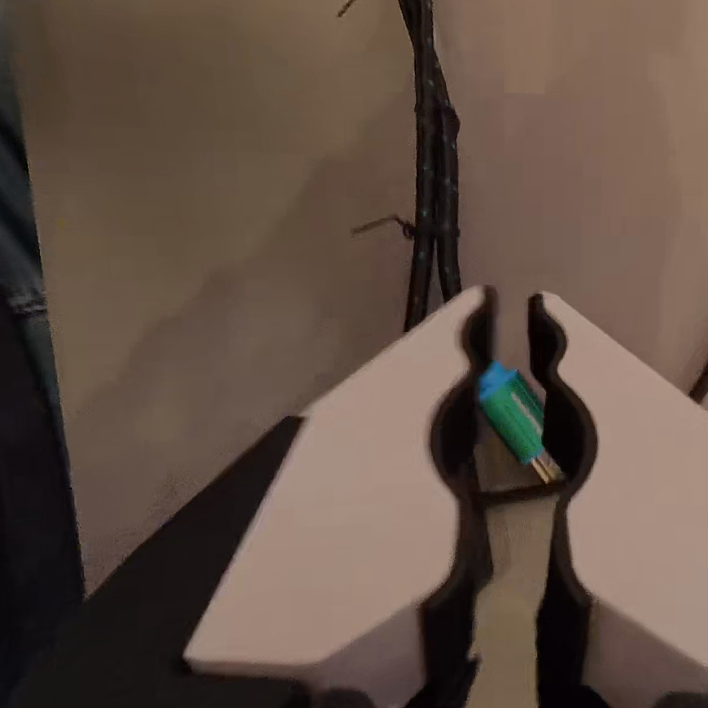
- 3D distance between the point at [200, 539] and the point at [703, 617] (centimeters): 5.7
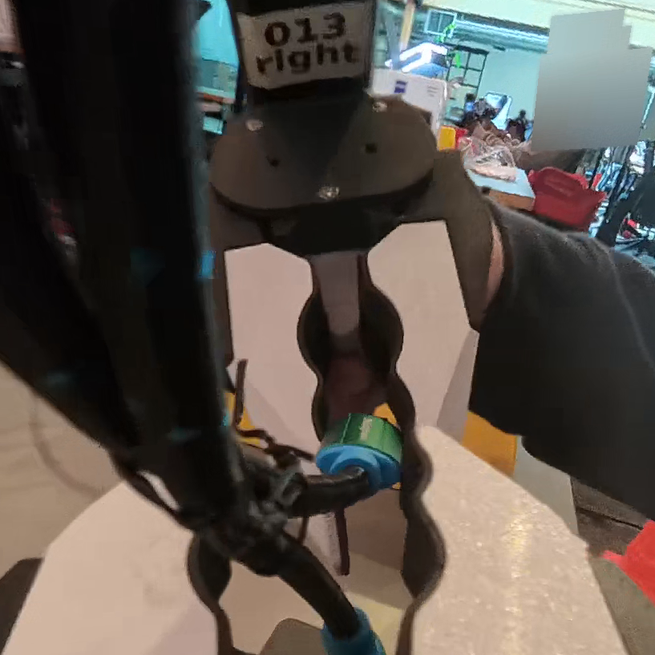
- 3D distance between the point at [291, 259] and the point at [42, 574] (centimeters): 13.3
